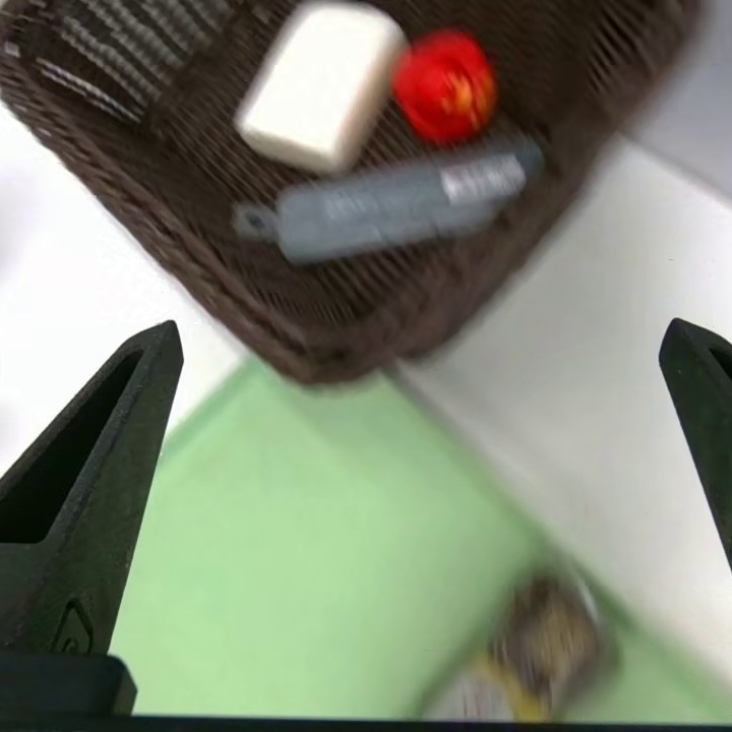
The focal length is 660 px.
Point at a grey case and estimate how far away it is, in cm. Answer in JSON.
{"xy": [387, 207], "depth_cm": 30.3}
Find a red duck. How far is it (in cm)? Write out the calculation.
Pixel: (444, 83)
Edges: (419, 41), (475, 139)
Span in the image = sqrt((475 - 419)^2 + (139 - 41)^2) = 113 px
Physical span: about 5.5 cm
Depth = focal length * physical span / span in the image = 660 * 5.5 / 113 = 32.1 cm
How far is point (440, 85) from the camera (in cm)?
31.0
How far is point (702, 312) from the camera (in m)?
0.287
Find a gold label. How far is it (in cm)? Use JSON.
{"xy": [545, 652], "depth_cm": 22.4}
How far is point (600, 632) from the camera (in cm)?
22.6
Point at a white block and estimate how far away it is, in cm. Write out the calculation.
Pixel: (321, 85)
Edges: (266, 55), (381, 112)
Span in the image = sqrt((381 - 266)^2 + (112 - 55)^2) = 128 px
Physical span: about 6.8 cm
Depth = focal length * physical span / span in the image = 660 * 6.8 / 128 = 35.1 cm
